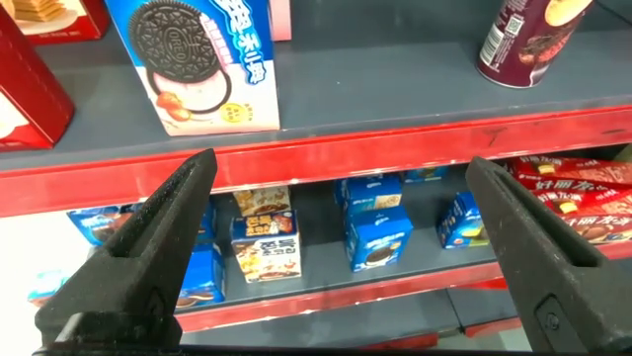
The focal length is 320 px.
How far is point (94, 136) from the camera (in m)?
0.269
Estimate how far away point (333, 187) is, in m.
0.741
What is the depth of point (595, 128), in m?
0.325
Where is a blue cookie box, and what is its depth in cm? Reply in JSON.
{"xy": [197, 59], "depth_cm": 22.3}
